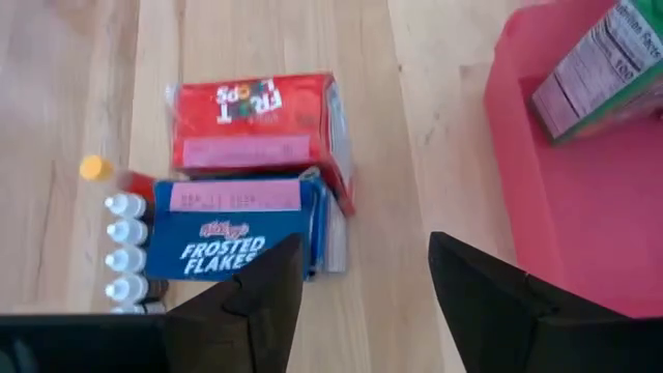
For the fingertips to be even with the red box seen at (263, 124), the arm must advance 4.2 cm.
The red box seen at (263, 124) is positioned to the gripper's left.
The pink tray seen at (583, 185) sits 20.4 cm from the gripper's fingertips.
For the arm to point straight at the red box seen at (263, 124), its up/down shift in the gripper's own frame is 3.1 cm up.
